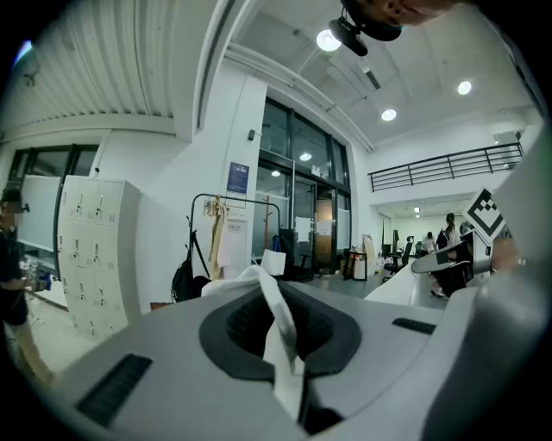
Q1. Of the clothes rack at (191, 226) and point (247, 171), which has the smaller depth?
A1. the clothes rack at (191, 226)

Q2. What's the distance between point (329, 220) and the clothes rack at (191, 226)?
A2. 337 cm

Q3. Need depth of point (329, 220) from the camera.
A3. 356 cm

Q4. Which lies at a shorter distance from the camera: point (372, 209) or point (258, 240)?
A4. point (258, 240)

